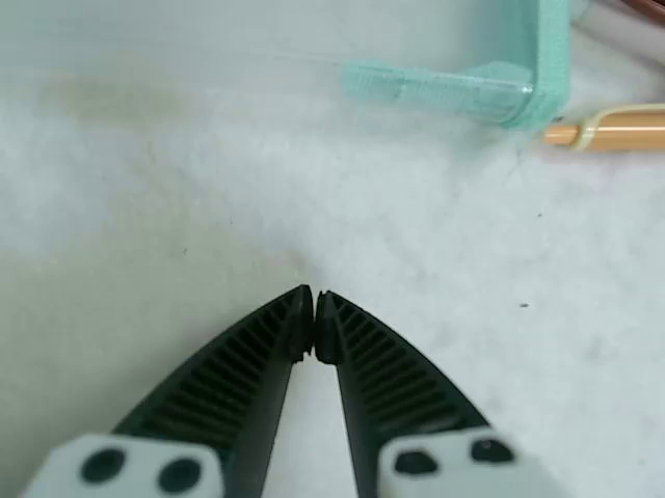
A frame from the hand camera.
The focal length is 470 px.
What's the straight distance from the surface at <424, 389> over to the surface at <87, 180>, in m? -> Just about 0.150 m.
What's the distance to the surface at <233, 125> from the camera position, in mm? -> The depth is 185 mm.
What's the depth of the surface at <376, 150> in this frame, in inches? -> 7.4 in from the camera.
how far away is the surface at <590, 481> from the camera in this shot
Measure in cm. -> Somewhere near 18.3 cm.
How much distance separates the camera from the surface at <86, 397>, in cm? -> Somewhere near 17.3 cm.
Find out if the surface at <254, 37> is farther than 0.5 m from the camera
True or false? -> False.
